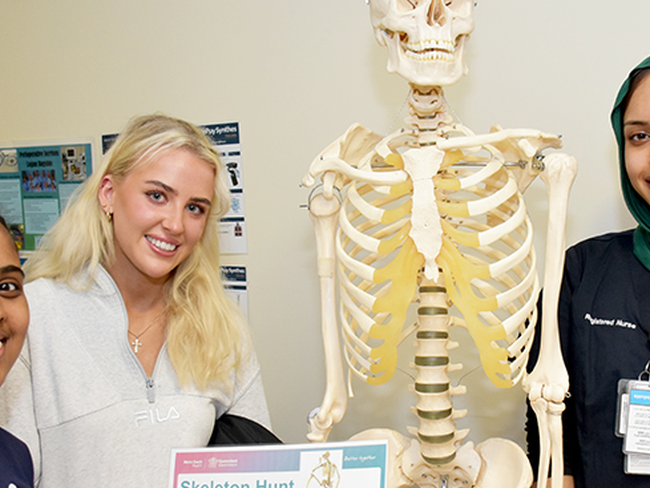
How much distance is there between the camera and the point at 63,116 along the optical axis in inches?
101

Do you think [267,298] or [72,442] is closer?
[72,442]

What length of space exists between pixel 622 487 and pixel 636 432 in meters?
0.13

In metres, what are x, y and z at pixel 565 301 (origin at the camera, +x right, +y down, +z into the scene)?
(0.55, 0.13, 1.48)

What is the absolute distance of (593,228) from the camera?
1.87 metres

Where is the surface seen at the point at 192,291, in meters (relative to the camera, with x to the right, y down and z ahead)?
(-0.31, 0.11, 1.57)

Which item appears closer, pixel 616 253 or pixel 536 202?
pixel 616 253

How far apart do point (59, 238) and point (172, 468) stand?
0.61 meters

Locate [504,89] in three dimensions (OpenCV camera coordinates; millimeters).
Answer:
(537, -459, 1942)

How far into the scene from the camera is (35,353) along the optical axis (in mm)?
1343

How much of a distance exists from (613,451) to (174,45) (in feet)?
6.20

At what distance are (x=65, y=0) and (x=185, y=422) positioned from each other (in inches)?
71.5

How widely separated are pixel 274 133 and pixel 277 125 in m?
0.03

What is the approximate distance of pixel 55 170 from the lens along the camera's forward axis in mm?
2582

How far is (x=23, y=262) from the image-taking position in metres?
2.68

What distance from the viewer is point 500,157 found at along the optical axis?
4.69 feet

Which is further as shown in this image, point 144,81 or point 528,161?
point 144,81

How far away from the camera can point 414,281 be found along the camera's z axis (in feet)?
4.57

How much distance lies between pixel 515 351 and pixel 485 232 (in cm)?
25

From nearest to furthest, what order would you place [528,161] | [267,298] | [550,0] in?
1. [528,161]
2. [550,0]
3. [267,298]

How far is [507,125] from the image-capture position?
1949 millimetres

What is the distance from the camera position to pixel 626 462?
1.29 m

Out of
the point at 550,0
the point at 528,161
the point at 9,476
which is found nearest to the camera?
the point at 9,476
